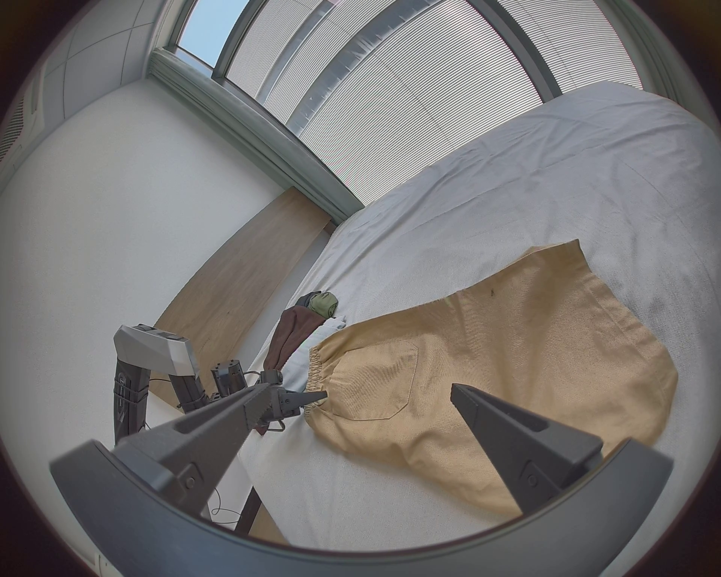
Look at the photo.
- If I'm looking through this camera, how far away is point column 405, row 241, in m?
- Estimated at 0.531 m.
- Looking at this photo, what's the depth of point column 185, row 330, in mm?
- Close to 691 mm.
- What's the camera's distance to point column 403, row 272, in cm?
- That's 44.6 cm.
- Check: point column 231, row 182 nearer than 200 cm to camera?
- Yes.
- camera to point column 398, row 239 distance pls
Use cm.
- It's 57.0 cm away.
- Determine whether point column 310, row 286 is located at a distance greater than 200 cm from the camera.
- No.
